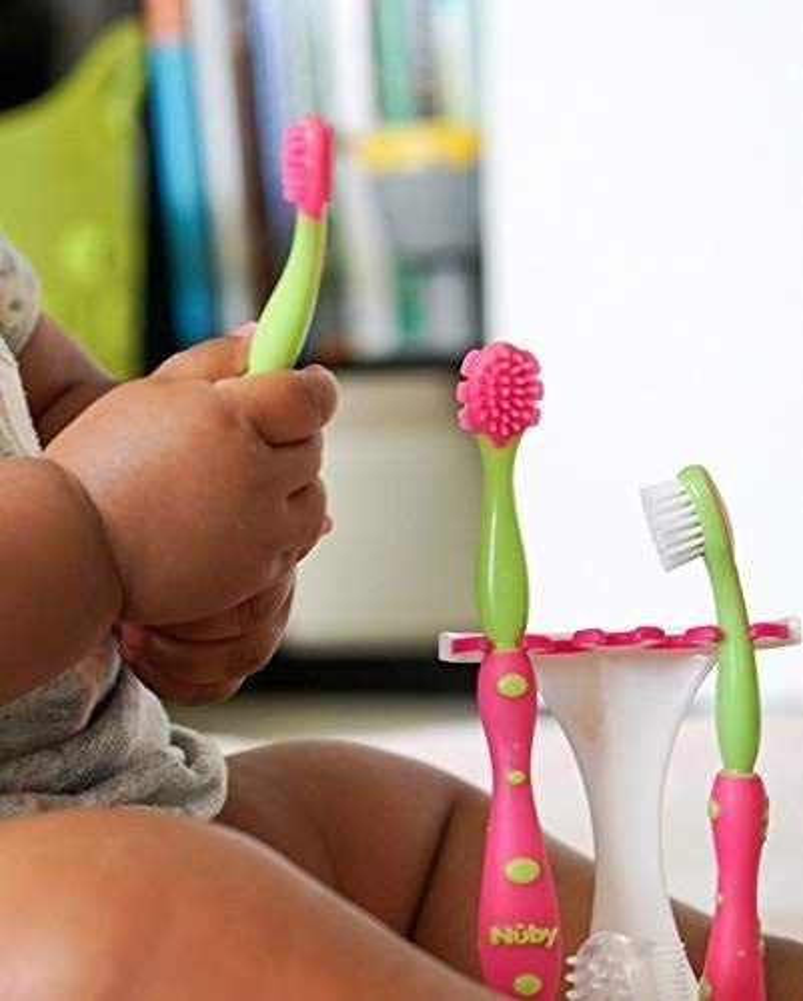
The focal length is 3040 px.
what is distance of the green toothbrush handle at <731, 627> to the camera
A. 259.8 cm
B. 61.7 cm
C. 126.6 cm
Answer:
B. 61.7 cm
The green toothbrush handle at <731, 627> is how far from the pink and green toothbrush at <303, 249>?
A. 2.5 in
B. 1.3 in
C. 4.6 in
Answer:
C. 4.6 in
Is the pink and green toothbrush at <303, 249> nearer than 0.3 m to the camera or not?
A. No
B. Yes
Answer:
A. No
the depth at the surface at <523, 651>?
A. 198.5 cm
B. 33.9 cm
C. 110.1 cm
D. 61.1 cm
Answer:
D. 61.1 cm
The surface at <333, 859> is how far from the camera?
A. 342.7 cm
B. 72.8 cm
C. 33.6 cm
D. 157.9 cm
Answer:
B. 72.8 cm
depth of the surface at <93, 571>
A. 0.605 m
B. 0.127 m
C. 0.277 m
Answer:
A. 0.605 m
